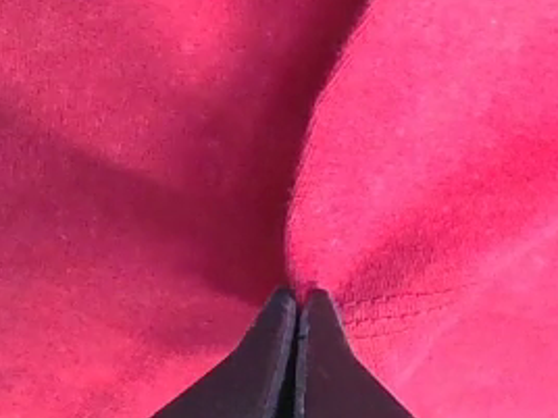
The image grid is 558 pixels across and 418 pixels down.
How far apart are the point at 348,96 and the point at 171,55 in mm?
34

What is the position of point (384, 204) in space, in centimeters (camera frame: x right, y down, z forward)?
(2.2, -0.1, 16.7)

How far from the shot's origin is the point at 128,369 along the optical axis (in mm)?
172

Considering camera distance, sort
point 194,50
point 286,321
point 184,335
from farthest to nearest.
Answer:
point 184,335 → point 194,50 → point 286,321

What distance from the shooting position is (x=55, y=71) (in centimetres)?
14.3

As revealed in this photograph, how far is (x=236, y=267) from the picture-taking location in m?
0.166

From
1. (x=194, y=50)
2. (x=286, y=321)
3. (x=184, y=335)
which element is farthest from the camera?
(x=184, y=335)

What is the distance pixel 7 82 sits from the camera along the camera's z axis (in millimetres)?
141

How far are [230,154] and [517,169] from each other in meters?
0.064

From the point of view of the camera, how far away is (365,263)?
6.70 inches

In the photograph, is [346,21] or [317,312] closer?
[317,312]

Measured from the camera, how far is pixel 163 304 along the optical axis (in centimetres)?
16.5

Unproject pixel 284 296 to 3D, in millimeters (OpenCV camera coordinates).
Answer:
(1, 15, 138)

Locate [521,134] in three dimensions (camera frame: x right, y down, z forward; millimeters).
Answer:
(53, -16, 173)

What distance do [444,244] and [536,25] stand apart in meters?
0.050

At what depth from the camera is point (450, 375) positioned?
0.671ft

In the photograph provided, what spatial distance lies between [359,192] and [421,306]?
1.30 inches

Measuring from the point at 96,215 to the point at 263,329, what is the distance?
51 mm

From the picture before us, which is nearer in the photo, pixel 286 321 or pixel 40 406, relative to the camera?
pixel 286 321

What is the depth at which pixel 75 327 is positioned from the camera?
16.3cm

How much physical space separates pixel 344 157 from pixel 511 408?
0.328ft

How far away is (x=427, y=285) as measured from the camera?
0.575ft

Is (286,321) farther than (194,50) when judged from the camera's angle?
No
